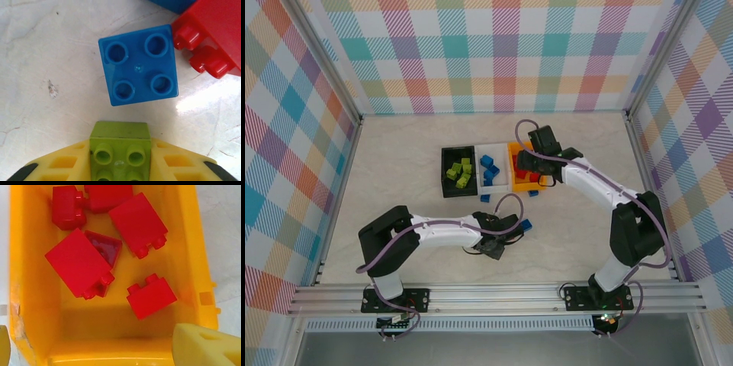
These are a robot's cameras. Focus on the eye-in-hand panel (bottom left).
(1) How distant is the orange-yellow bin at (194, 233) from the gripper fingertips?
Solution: 9.5 cm
